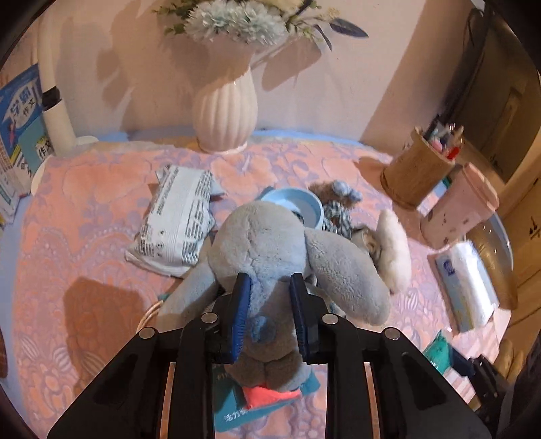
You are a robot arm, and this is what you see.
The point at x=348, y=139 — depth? 41.5 centimeters, roughly.
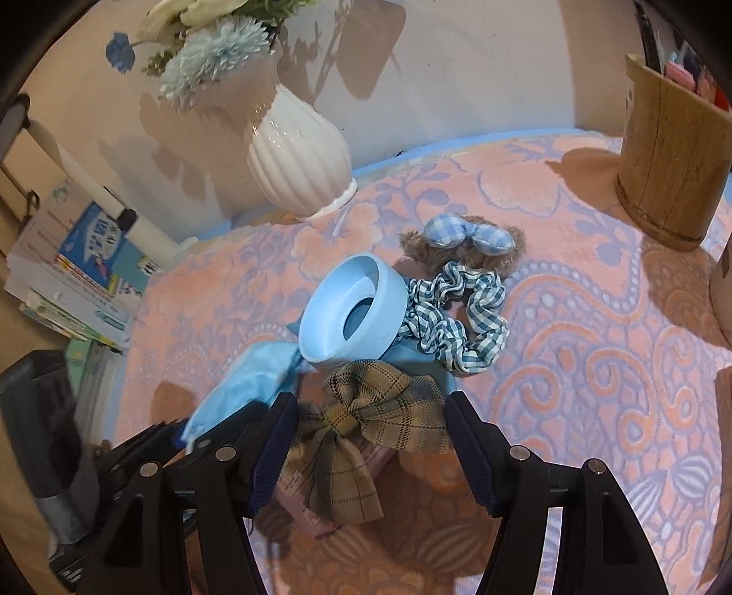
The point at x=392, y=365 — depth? 13.4 centimeters, roughly.
